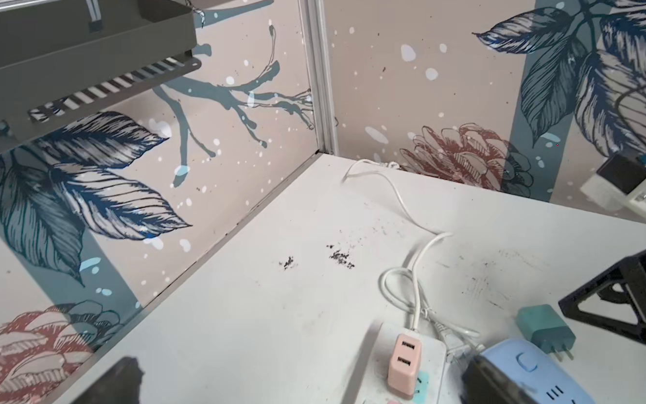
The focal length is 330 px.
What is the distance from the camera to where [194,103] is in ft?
1.838

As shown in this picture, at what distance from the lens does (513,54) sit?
56.1cm

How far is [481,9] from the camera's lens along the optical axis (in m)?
0.546

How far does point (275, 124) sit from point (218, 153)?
0.166m

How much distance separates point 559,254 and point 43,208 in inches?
29.05

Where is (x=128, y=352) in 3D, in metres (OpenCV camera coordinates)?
(-0.286, 0.205, 0.473)

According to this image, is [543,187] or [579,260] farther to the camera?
[543,187]

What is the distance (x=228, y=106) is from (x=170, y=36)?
29.4 cm

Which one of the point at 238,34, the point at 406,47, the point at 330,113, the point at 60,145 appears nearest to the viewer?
the point at 60,145

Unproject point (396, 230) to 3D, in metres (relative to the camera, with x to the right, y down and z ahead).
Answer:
(0.130, 0.046, 0.608)

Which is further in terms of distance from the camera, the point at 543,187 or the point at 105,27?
the point at 543,187

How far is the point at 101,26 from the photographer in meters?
0.370

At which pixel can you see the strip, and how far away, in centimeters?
(360, 403), 36.6 centimeters

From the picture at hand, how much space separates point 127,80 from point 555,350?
551 millimetres

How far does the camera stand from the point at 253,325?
0.486m

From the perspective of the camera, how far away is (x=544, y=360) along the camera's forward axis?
38.5 centimetres

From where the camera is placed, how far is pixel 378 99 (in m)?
0.754

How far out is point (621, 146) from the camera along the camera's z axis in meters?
0.566
